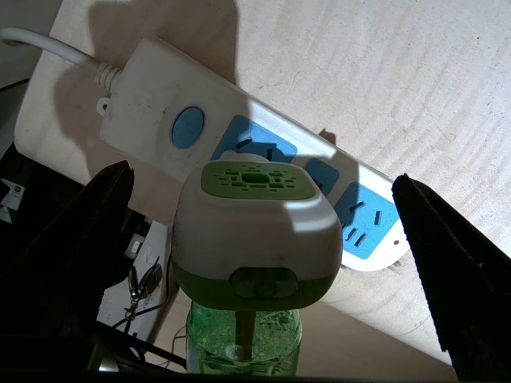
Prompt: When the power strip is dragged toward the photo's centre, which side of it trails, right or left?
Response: left

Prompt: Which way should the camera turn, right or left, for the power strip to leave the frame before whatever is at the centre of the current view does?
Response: right

